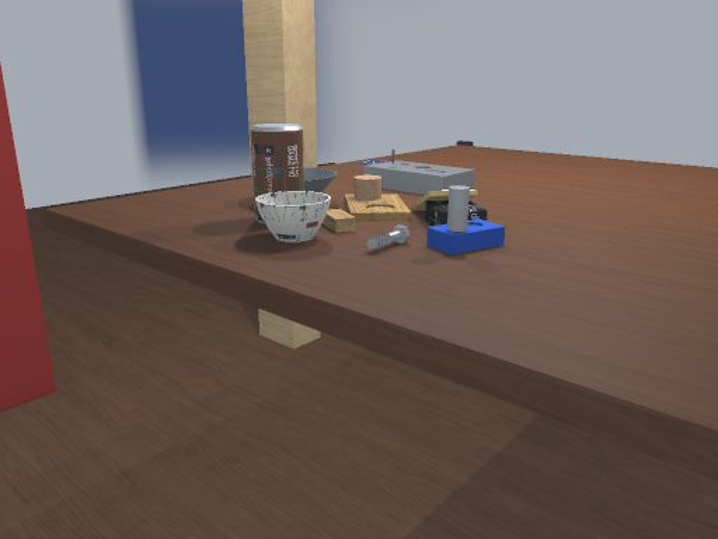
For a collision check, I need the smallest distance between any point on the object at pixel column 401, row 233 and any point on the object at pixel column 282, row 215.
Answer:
3 inches.
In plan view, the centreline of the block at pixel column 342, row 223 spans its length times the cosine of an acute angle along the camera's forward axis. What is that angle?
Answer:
23 deg.
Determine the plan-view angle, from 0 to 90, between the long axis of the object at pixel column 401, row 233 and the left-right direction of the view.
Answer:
51 deg.
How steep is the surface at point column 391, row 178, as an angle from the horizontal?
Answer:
90 deg.
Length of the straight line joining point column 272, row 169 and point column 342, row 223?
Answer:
4 inches.
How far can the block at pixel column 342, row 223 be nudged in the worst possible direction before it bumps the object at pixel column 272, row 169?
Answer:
1 inch.
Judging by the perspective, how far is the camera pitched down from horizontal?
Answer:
18 deg.
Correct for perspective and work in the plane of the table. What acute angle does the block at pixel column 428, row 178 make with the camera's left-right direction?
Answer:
42 deg.
